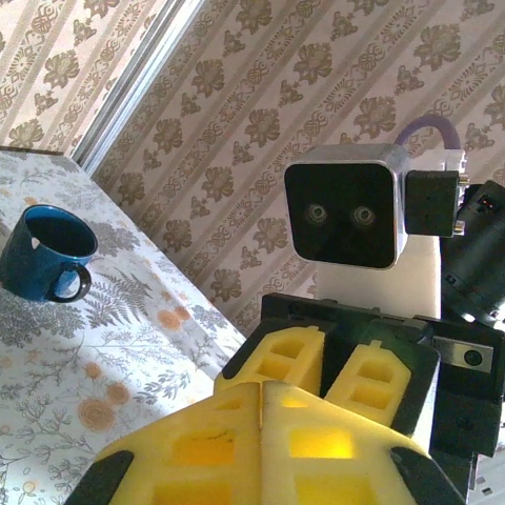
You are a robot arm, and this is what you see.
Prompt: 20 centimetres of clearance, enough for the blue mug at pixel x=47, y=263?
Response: Yes.

